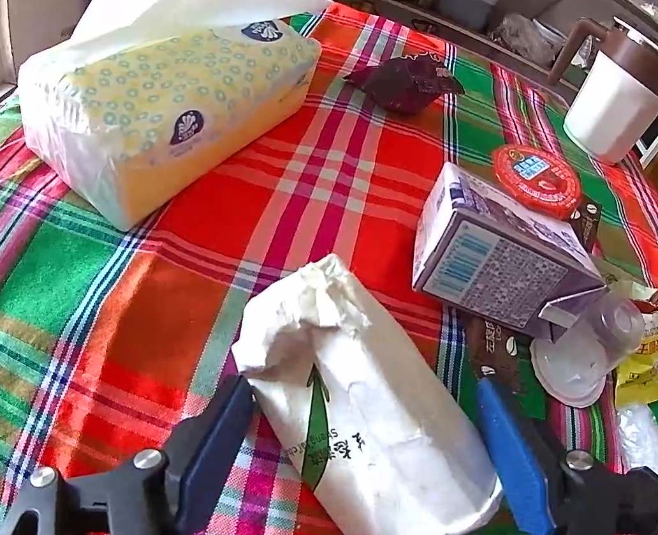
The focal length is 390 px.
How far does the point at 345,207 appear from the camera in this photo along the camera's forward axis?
182 millimetres

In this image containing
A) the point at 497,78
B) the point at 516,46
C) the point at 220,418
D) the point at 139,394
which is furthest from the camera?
the point at 516,46

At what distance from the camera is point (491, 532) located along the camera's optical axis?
0.105 metres

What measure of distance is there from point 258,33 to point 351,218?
0.341 ft

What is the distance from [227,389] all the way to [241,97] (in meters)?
0.118

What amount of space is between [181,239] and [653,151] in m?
1.133

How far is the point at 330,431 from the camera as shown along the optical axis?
0.335 ft

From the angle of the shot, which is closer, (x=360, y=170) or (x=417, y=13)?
(x=360, y=170)

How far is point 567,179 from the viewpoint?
6.67 inches

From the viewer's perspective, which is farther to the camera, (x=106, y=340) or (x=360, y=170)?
(x=360, y=170)

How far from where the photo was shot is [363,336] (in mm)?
102

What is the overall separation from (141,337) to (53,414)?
0.043 meters

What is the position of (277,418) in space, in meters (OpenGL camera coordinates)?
(-0.016, -0.044, -0.110)

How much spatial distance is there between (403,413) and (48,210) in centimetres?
16.6

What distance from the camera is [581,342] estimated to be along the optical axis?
14.8cm

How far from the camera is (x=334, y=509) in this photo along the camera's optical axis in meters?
0.098

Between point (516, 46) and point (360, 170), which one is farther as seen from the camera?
point (516, 46)

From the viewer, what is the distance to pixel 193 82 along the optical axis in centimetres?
14.2

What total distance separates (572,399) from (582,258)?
6.3 centimetres

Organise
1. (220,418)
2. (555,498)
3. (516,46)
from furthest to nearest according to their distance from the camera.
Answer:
(516,46) > (220,418) > (555,498)

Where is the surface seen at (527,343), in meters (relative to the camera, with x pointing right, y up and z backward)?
(0.087, -0.033, -0.155)

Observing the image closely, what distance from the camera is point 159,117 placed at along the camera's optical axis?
12.9cm

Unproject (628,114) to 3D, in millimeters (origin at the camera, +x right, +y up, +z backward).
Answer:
(269, 143, -261)
